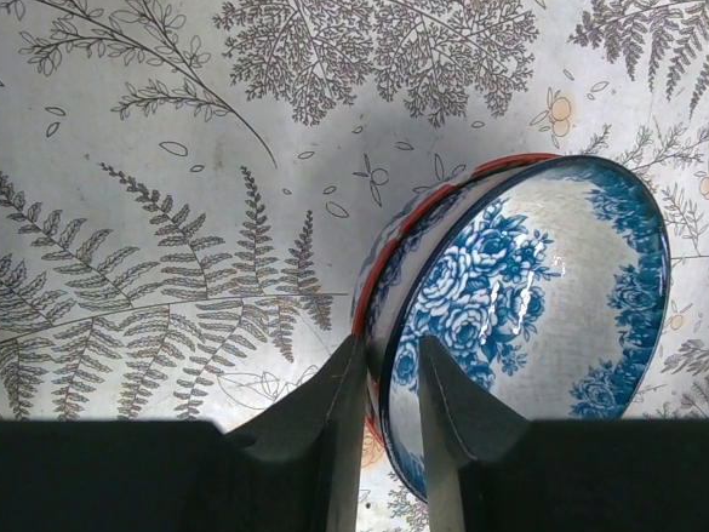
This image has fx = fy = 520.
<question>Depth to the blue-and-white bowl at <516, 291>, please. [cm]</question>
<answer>~18.1 centimetres</answer>
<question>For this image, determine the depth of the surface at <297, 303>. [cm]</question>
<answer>~20.5 centimetres</answer>
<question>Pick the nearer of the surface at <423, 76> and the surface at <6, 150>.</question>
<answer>The surface at <6, 150></answer>
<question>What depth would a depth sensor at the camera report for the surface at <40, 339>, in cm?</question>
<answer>~18.2 centimetres</answer>
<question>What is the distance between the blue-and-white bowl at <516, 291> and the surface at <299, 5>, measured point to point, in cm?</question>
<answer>~12.2 centimetres</answer>
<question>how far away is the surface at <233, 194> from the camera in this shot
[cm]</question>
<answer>~18.7 centimetres</answer>
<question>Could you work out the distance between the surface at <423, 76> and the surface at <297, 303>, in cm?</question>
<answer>~9.8 centimetres</answer>
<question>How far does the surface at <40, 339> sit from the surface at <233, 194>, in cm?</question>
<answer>~8.0 centimetres</answer>
